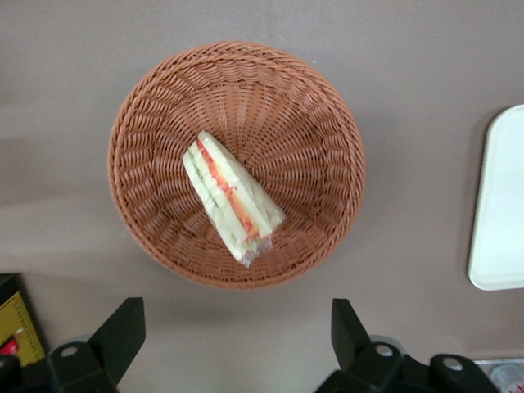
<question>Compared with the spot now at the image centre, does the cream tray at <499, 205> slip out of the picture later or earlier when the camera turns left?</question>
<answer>earlier</answer>
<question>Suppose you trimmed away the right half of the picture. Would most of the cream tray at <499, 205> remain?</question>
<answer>no</answer>
